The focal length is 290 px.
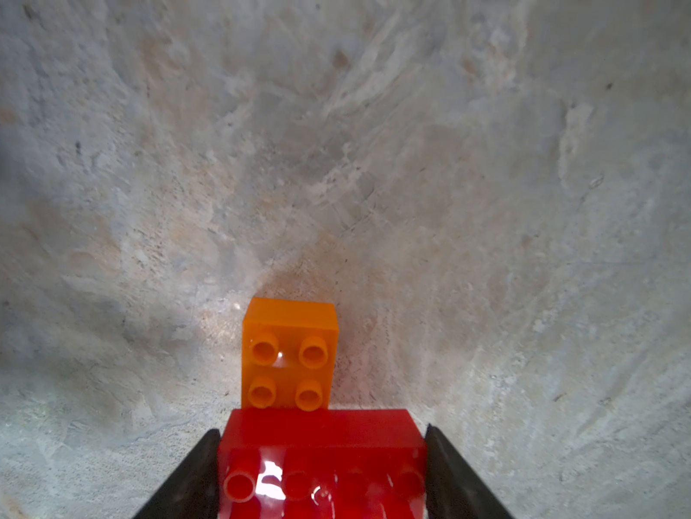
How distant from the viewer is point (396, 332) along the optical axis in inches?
4.74

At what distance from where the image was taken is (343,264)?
0.11 meters

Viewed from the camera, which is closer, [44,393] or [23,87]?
[23,87]

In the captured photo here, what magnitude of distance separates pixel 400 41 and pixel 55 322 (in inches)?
6.10

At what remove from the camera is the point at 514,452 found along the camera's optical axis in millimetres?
147

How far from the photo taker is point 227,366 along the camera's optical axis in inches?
4.53

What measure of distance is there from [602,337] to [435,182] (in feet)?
0.33

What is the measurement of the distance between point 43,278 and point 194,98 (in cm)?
8.4

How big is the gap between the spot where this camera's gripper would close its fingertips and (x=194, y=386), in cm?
6.1

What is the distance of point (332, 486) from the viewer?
0.08m

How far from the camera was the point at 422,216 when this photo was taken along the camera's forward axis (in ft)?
0.36

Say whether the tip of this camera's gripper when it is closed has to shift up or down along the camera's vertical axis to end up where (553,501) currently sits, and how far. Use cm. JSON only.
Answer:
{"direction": "down", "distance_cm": 6.5}

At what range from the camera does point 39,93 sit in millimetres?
83

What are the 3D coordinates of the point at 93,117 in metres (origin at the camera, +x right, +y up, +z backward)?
(-0.081, 0.042, -0.087)

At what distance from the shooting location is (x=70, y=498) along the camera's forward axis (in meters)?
0.12

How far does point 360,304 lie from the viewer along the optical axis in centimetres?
11.5

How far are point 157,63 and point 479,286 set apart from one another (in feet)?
0.43

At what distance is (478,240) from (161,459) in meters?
0.17

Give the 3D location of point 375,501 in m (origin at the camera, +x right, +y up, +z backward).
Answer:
(0.008, -0.062, -0.079)

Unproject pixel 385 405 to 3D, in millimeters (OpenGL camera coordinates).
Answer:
(17, -61, -130)

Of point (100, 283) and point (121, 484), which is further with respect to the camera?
point (121, 484)

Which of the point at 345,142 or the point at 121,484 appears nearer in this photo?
the point at 345,142

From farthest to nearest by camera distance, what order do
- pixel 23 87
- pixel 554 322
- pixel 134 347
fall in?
pixel 554 322 → pixel 134 347 → pixel 23 87

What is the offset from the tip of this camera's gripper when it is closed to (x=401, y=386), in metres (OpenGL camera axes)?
(0.033, 0.003, -0.036)

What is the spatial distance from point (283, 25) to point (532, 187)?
0.10 meters

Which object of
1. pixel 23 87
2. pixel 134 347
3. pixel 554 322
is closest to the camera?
pixel 23 87

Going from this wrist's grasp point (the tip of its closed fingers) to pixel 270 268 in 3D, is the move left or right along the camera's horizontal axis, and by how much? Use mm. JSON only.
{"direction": "left", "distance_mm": 20}
